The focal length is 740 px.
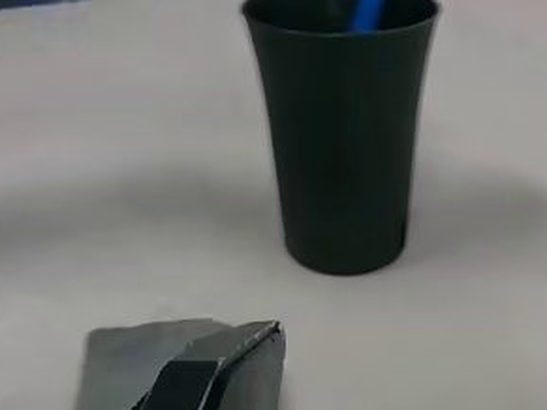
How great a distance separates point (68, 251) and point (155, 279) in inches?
1.87

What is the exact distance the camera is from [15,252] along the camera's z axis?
354 mm

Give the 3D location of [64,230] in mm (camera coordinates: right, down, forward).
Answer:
(-97, 13, 367)

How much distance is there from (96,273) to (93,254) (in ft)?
0.05

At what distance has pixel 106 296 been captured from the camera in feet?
1.05

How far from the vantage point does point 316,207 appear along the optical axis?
30.7 cm

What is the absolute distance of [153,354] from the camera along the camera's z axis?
24.2 centimetres

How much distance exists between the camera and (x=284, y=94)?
287 mm

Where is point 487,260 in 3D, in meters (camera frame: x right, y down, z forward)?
(0.095, 0.025, 0.321)

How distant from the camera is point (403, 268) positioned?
32.2cm

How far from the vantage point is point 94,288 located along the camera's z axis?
0.33 m

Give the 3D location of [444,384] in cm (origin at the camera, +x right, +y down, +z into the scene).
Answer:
(6.2, 6.5, 25.9)

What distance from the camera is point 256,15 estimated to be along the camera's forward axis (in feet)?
0.98

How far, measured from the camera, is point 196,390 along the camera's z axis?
75mm

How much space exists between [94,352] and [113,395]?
29 millimetres

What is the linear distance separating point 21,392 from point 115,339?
1.86 inches
